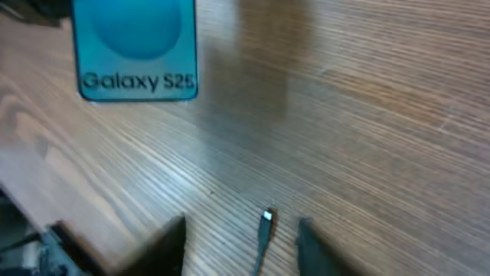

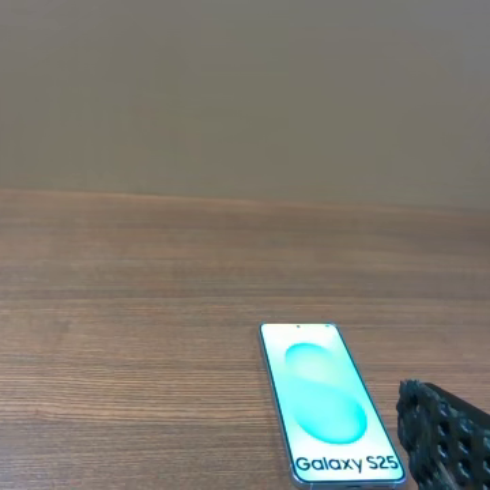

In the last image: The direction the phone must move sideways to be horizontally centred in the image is left.
